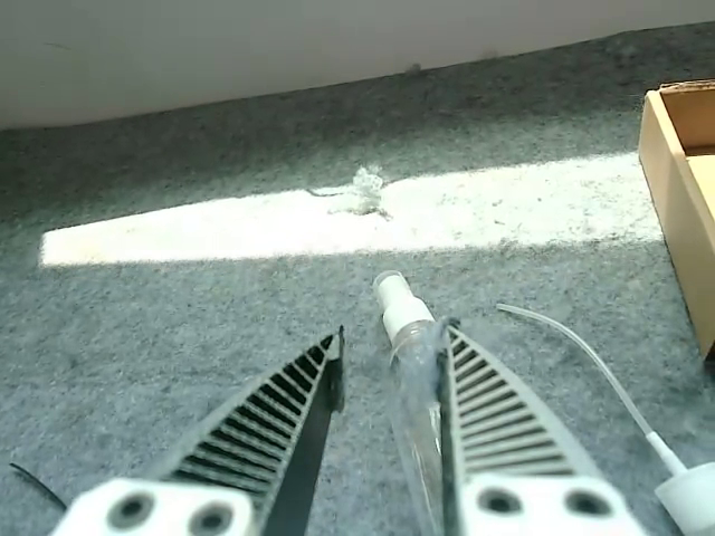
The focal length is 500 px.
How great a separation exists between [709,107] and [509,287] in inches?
6.07

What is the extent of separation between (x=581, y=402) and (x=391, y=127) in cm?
24.7

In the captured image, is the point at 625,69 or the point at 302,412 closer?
the point at 302,412

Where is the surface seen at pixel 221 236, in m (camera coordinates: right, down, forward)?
(-0.091, -0.021, 0.340)

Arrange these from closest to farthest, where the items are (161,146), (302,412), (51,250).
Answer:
(302,412) → (51,250) → (161,146)

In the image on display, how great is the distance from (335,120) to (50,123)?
30.9 centimetres

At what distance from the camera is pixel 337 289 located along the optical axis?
285 mm

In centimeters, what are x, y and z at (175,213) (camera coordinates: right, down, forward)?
(-13.2, -3.9, 36.8)

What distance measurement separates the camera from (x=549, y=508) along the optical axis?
7.1cm

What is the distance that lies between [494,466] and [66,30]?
508 millimetres

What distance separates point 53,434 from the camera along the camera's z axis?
25.9 centimetres

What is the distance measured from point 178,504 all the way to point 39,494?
21.8 centimetres

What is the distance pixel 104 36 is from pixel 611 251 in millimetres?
439

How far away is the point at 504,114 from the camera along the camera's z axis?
36.5cm

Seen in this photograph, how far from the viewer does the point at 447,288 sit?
0.880ft

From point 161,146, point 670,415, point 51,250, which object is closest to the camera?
point 670,415

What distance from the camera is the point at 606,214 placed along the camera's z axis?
279mm

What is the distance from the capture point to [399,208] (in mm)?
320

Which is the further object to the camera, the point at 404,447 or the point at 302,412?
the point at 404,447

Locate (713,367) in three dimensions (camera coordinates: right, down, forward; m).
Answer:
(0.148, 0.042, 0.209)

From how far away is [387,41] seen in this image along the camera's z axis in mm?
423

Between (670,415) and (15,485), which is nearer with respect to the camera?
(670,415)

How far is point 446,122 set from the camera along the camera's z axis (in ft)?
1.227
